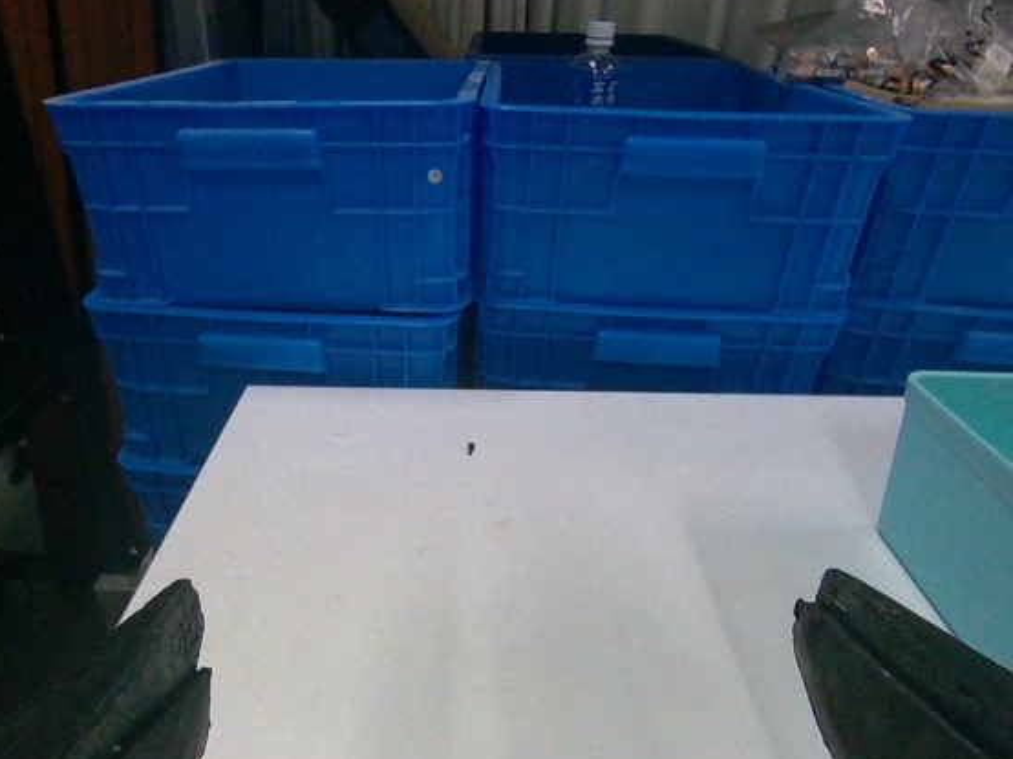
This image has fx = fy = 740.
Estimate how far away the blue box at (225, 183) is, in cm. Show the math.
True span ≈ 30.3 cm
Edges: (76, 182), (470, 186)
Span in the image = √((470 − 76)² + (186 − 182)²) = 394 px
Distance from the camera = focal length × true span / span in the image = 740 × 30.3 / 394 = 56.9 cm
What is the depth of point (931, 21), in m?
0.737
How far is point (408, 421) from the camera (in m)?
0.556
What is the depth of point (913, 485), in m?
0.408
